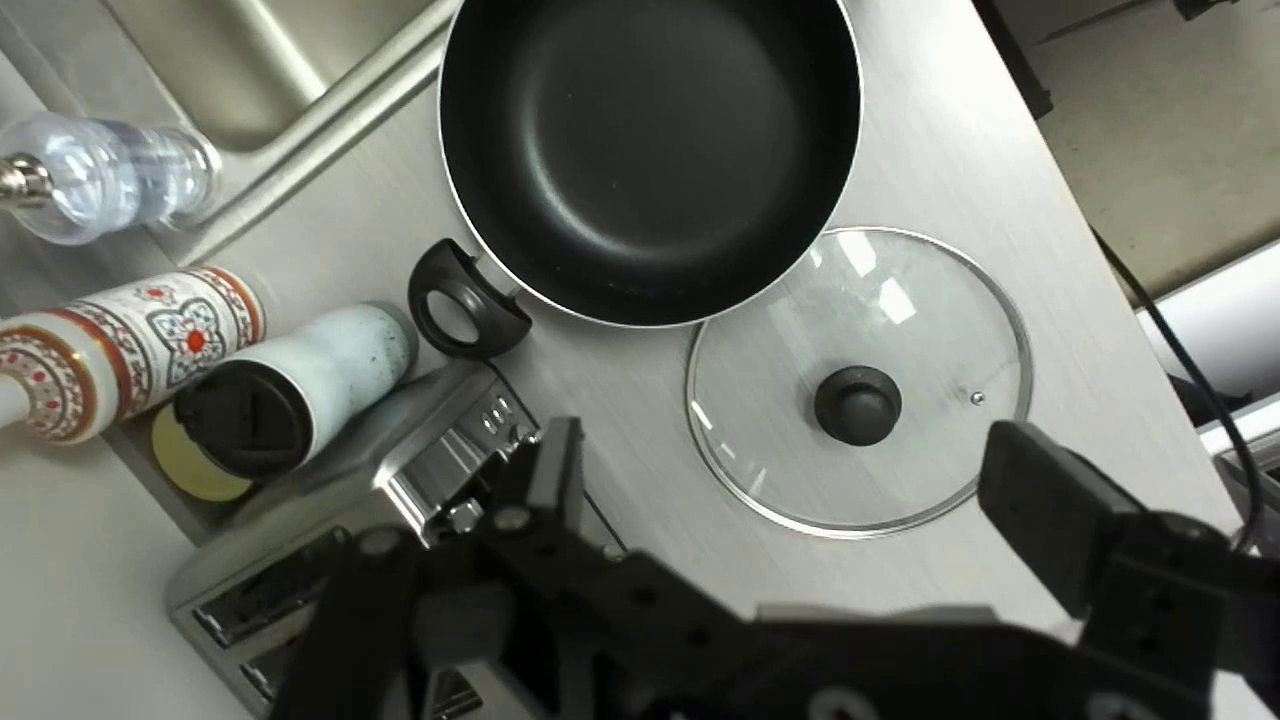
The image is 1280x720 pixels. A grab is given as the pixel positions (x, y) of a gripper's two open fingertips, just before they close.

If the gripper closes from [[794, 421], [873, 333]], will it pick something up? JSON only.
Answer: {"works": false, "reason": "slips"}

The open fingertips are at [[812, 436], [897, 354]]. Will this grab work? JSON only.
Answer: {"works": true}

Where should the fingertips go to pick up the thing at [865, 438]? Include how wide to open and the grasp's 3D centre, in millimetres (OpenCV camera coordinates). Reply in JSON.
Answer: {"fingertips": [[800, 407], [912, 386]], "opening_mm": 81, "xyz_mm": [158, 26, 544]}

